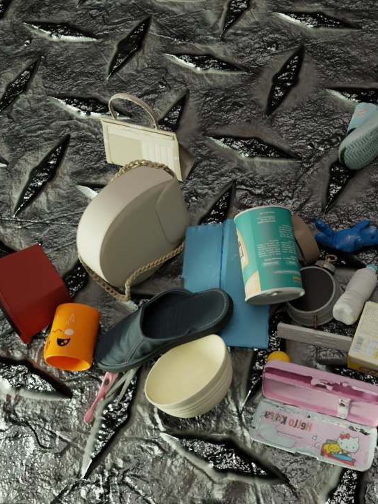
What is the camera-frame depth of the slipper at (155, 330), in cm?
108.2
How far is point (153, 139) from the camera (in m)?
1.23
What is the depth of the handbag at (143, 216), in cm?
113.7
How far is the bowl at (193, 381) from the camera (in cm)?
104.5
